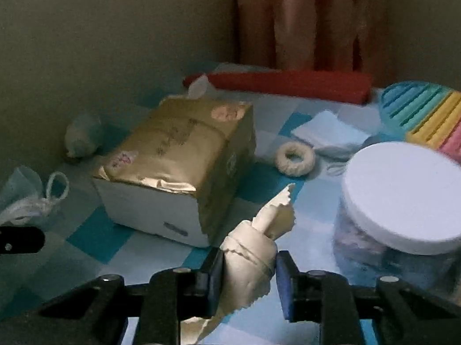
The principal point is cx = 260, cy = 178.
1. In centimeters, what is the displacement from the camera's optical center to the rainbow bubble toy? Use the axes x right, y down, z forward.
(24.8, -8.1, 37.2)
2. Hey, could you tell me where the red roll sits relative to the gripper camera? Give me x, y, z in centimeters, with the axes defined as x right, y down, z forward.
(5.0, -13.5, 43.8)
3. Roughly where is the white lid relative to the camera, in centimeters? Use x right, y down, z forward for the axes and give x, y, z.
(9.8, 0.9, 18.6)
